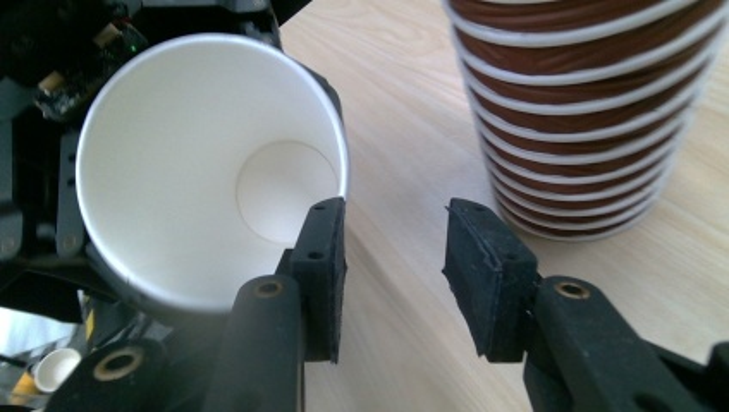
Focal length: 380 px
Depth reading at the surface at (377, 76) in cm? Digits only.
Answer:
34.3
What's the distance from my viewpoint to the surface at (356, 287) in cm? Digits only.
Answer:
24.1
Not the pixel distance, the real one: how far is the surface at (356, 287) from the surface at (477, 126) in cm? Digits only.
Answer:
12.5
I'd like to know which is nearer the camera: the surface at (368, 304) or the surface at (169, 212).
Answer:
surface at (169, 212)
